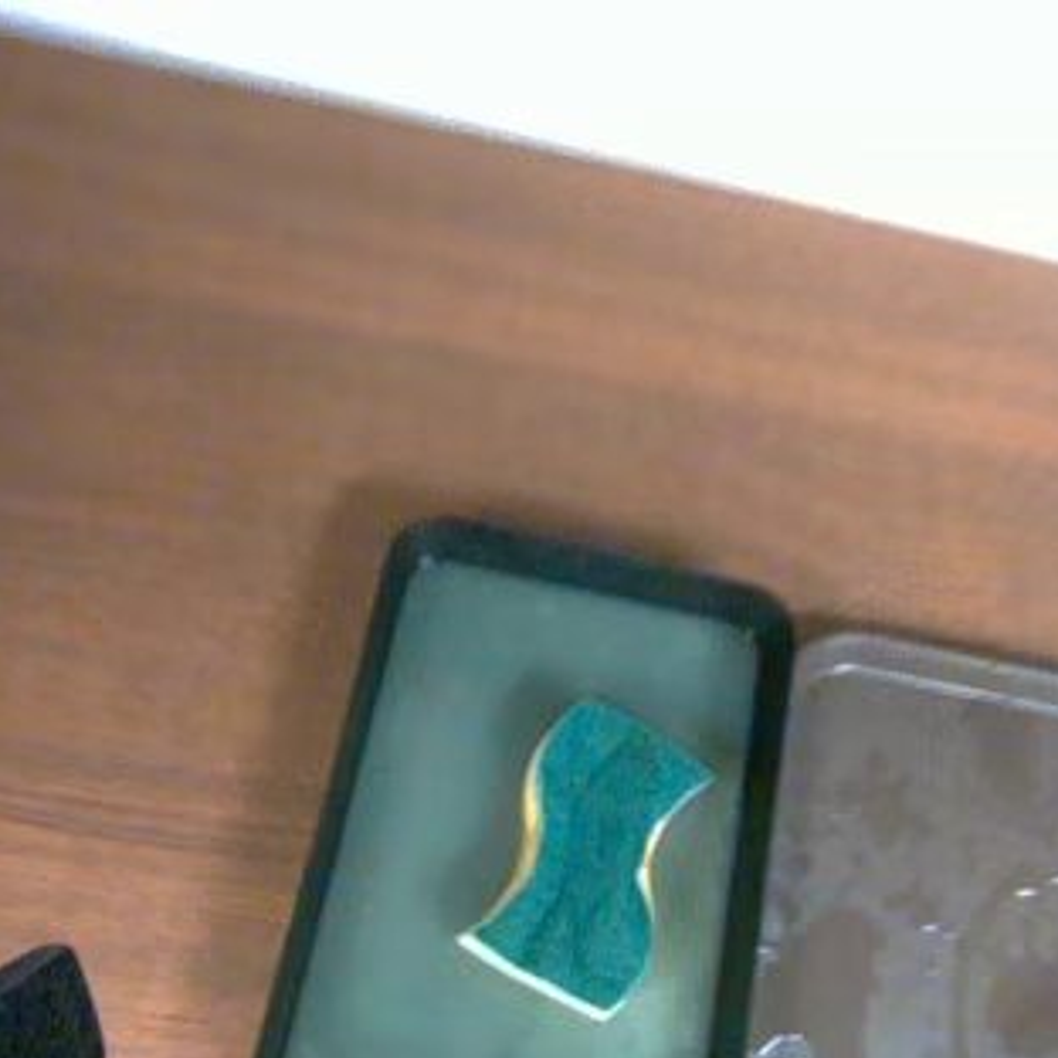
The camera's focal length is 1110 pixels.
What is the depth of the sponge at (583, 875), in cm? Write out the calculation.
Real span ≈ 11.7 cm
Edges: (538, 989), (644, 725)
Span in pixels = √((644 − 538)² + (989 − 725)²) = 284 px
Depth = focal length × real span / span in pixels = 1110 × 11.7 / 284 = 45.7 cm
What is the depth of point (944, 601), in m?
0.573
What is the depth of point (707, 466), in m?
0.574
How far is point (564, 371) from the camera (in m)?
0.577
